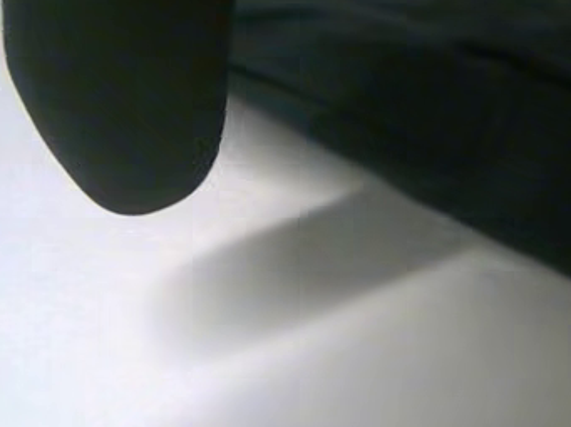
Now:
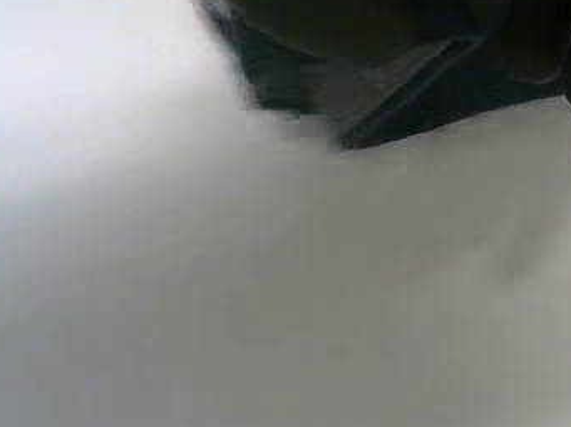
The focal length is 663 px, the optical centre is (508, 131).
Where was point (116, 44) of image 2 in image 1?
out of view
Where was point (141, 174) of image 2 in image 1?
out of view
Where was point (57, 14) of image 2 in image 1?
out of view
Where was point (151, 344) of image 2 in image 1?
out of view
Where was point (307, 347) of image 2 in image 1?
out of view
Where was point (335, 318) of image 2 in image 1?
out of view
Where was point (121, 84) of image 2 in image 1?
out of view
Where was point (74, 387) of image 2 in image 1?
out of view
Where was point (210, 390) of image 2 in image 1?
out of view
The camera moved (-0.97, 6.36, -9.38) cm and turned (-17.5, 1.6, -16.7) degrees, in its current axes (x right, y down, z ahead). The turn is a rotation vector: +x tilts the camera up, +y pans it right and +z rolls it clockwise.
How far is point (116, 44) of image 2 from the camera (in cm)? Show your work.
Match in image 1: out of view, so can't triangulate
Depth ≈ 24.3 cm
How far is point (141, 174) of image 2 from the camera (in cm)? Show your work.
Match in image 1: out of view, so can't triangulate
Depth ≈ 23.5 cm
